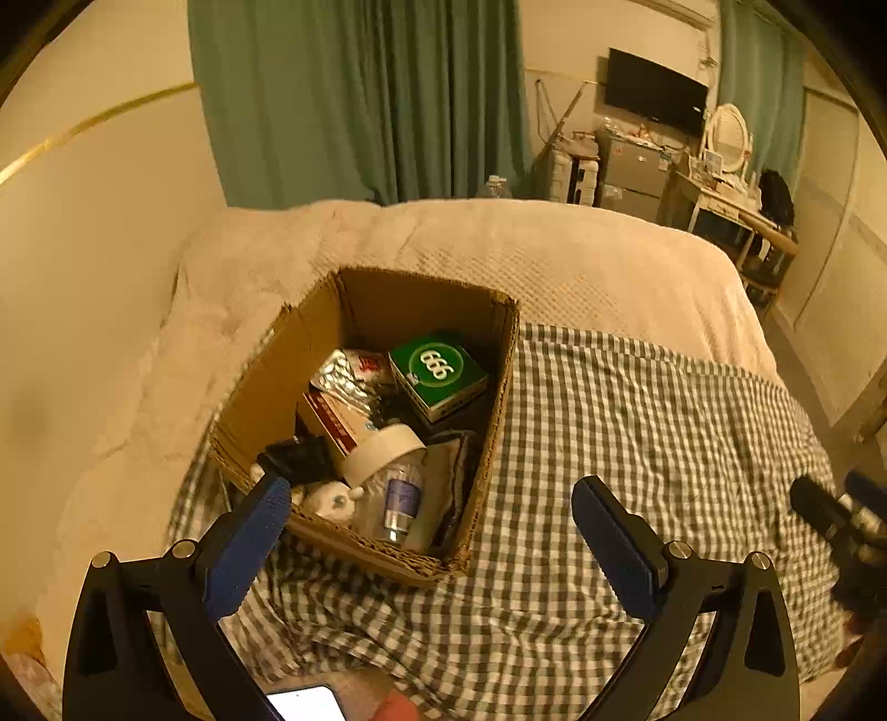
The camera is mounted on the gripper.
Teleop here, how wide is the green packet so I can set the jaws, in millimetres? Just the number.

79

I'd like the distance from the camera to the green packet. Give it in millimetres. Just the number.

362

